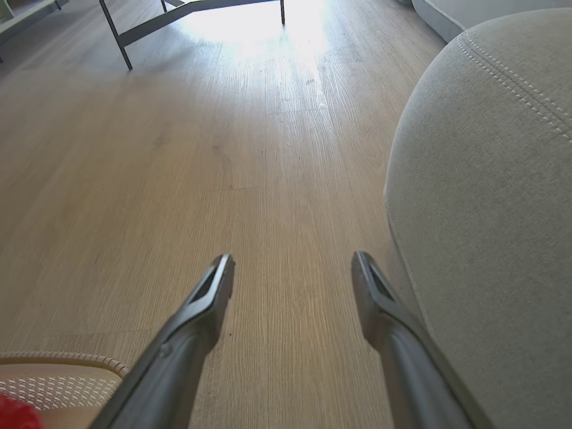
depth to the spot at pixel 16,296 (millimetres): 522
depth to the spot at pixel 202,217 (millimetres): 599
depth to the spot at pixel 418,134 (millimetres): 298
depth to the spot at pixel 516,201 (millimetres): 179
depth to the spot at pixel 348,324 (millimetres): 432
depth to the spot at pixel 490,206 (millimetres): 200
